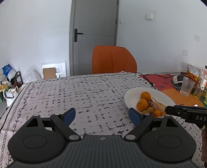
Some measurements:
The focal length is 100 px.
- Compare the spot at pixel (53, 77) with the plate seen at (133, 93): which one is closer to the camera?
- The plate seen at (133, 93) is nearer.
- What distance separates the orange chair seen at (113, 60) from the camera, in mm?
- The camera is 877 mm from the orange chair seen at (113, 60).
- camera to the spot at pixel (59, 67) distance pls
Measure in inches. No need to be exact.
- Roughly 61 in from the viewpoint.
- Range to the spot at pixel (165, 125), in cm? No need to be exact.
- The spot at pixel (165, 125) sits about 6 cm away.
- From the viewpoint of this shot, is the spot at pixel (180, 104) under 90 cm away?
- Yes
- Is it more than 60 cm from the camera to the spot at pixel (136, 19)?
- Yes
